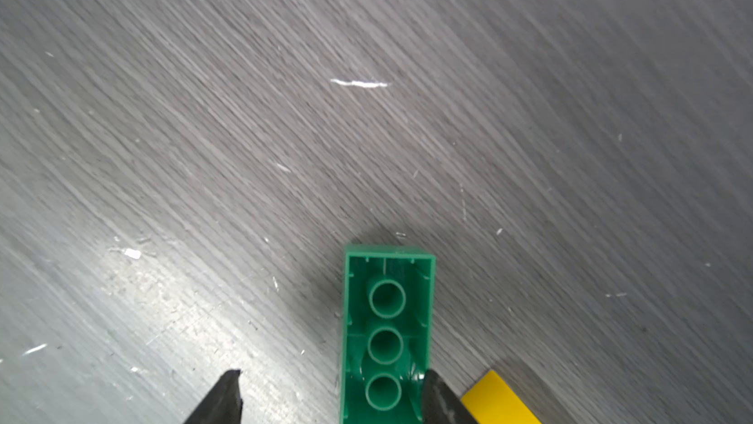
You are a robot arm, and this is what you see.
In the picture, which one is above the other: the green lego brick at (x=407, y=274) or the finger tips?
the green lego brick at (x=407, y=274)
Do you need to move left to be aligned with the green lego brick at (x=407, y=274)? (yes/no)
no
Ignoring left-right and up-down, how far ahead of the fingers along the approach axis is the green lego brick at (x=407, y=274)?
~36mm
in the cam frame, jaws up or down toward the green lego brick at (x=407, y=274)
up
